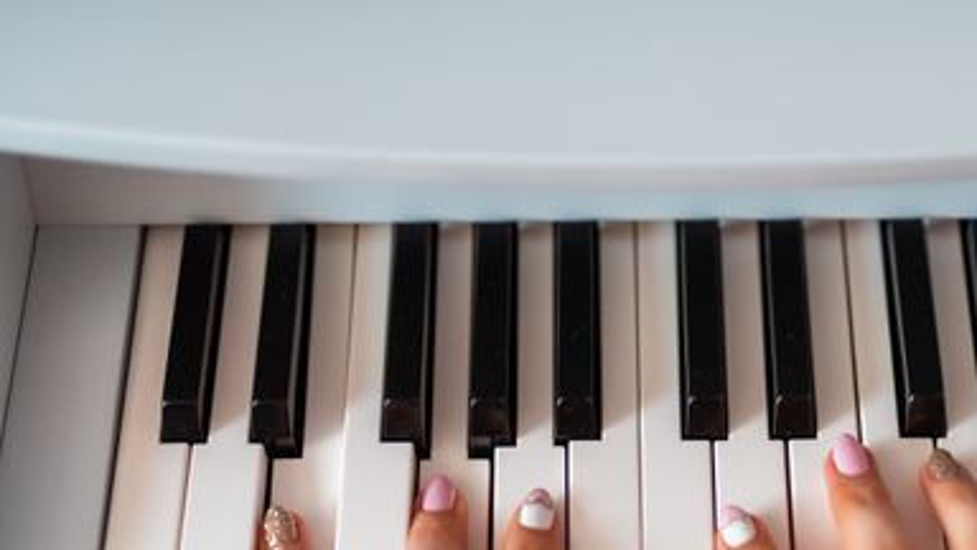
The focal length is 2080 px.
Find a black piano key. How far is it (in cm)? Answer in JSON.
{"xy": [494, 339], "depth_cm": 66.0}
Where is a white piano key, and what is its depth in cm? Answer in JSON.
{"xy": [141, 446], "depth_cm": 65.5}
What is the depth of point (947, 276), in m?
0.684
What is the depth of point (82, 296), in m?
0.673
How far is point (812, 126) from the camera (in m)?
0.603
